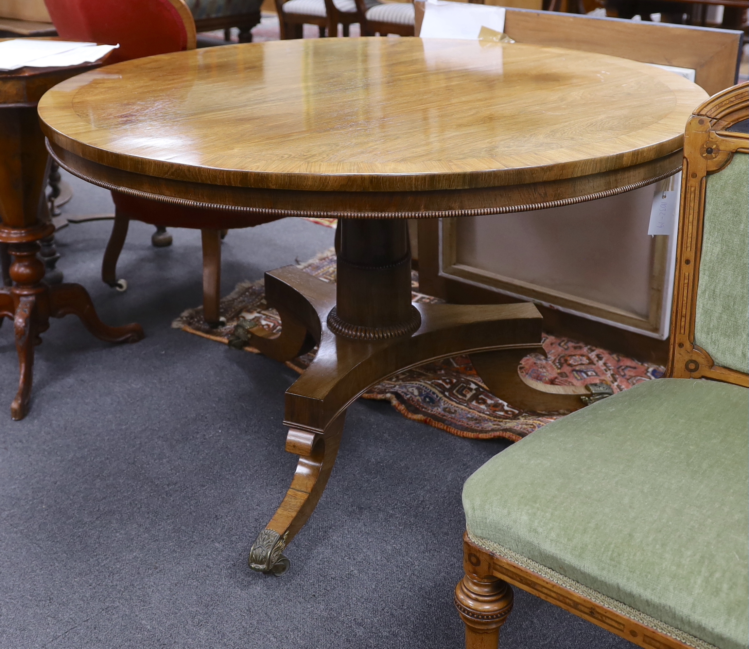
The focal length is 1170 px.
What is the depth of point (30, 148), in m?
2.620
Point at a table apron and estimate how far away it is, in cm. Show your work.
Pixel: (366, 203)
Opposite edges: (70, 171), (676, 171)
Span in pixels = 676 − 70 = 606 px
Real span ≈ 98.1 cm
Depth = focal length × real span / span in pixels = 1170 × 98.1 / 606 = 189.4 cm
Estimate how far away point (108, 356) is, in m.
3.012
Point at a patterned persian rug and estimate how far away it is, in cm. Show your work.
Pixel: (441, 377)
Opposite edges: (179, 318), (662, 374)
Span in pixels = √((662 − 179)² + (374 − 318)²) = 486 px
Real span ≈ 118.7 cm
Depth = focal length × real span / span in pixels = 1170 × 118.7 / 486 = 285.8 cm
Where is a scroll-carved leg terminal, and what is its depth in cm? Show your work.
Pixel: (297, 495)
Opposite edges: (263, 572), (342, 413)
Span in pixels = √((342 − 263)² + (572 − 413)²) = 178 px
Real span ≈ 35.0 cm
Depth = focal length × real span / span in pixels = 1170 × 35.0 / 178 = 230.1 cm
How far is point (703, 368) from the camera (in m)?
1.938
